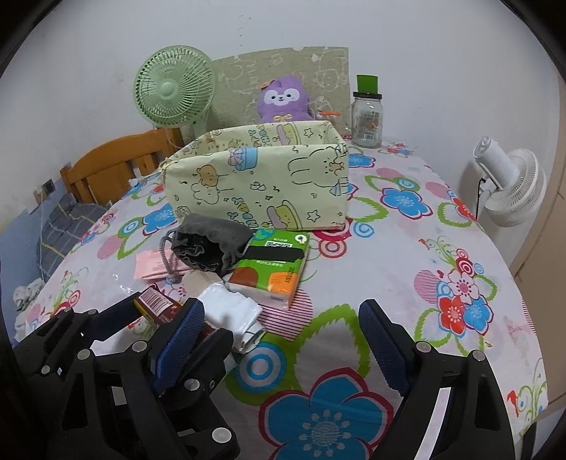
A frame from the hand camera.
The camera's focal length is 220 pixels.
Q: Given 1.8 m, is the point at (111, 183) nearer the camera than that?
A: yes
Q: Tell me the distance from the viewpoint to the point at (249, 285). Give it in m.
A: Approximately 0.163 m.
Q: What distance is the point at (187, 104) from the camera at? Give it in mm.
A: About 390 mm.
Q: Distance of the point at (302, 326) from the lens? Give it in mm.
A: Maybe 158 mm.
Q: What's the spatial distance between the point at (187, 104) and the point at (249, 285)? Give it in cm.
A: Roughly 45.4 cm.
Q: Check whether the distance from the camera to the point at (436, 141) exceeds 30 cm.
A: yes
